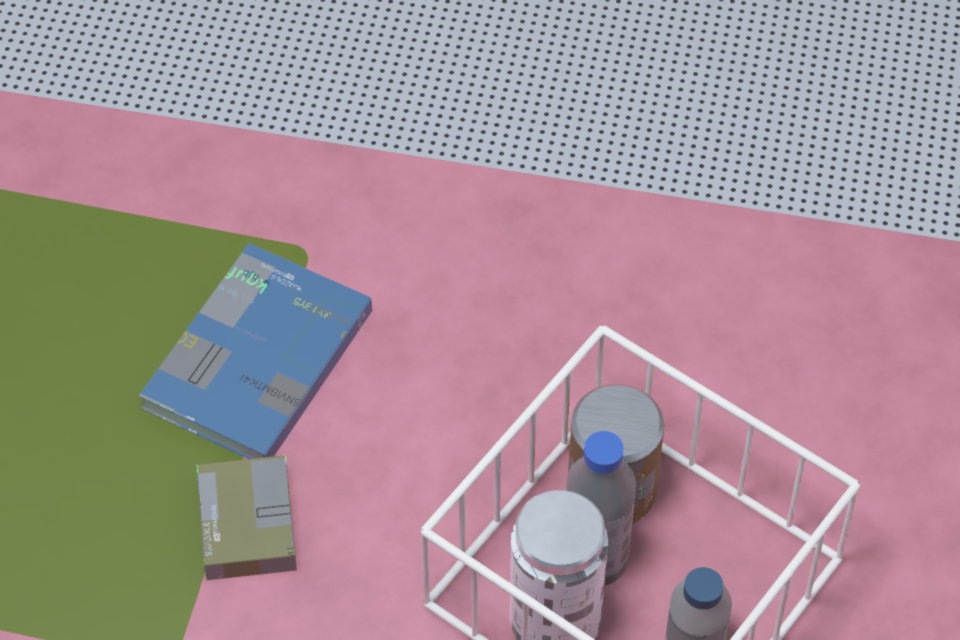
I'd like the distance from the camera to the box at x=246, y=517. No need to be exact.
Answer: The box at x=246, y=517 sits about 2.0 metres away.
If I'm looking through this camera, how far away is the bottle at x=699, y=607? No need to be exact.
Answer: About 1.9 metres from the camera.
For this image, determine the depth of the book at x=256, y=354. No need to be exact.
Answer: 2.1 metres, roughly.
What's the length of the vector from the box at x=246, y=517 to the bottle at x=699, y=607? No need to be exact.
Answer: Around 0.4 metres.
